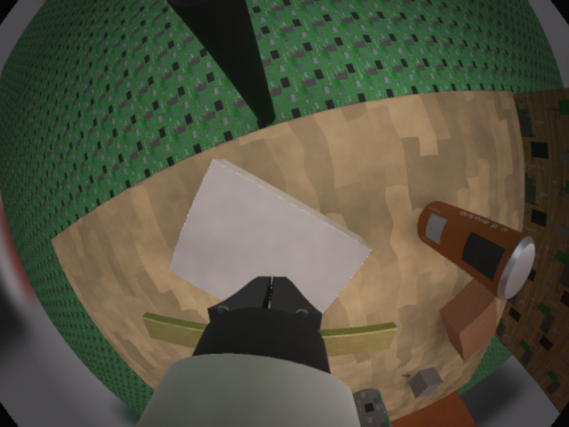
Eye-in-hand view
Comparing the point at (392, 284) and the point at (348, 148), the smaller distance from the camera belongs to the point at (348, 148).
Measured from the camera, the box at (262, 239) is 0.178 m away.
From the viewpoint of this photo, the point at (108, 185) is 1.084 m away.
